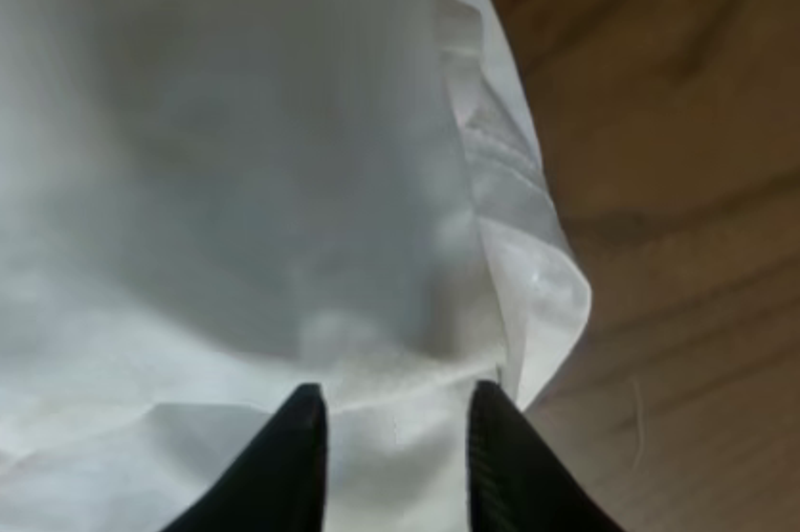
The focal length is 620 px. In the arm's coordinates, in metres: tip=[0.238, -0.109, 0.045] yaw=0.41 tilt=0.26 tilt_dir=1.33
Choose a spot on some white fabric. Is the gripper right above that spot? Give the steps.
White fabric: pixel (171, 198)
Where the gripper would land: (365, 315)
Offset right in the picture ≈ -0.041 m
Offset up in the picture ≈ 0.026 m
Picture right, in the arm's axes = (cos(yaw), sin(yaw)) = (cos(0.41), sin(0.41)) = (0.917, 0.399)
Picture up, in the arm's axes = (-sin(yaw), cos(yaw)) = (-0.399, 0.917)
Move = offset right × picture right + offset up × picture up = -0.041 × (0.917, 0.399) + 0.026 × (-0.399, 0.917) = (-0.048, 0.007) m
Goal = tip + move = (0.238, -0.109) + (-0.048, 0.007) = (0.190, -0.102) m
Length of the move = √((-0.048)² + 0.007²) = 0.049 m
Lined up (within 0.02 m)? 0.049 ≥ 0.02, so no
